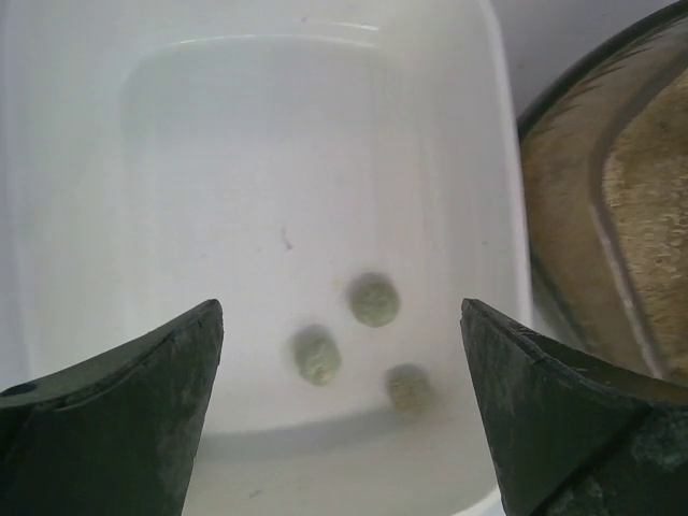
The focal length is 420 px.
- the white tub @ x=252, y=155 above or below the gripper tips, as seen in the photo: above
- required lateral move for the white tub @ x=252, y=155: left
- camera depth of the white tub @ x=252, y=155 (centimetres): 30
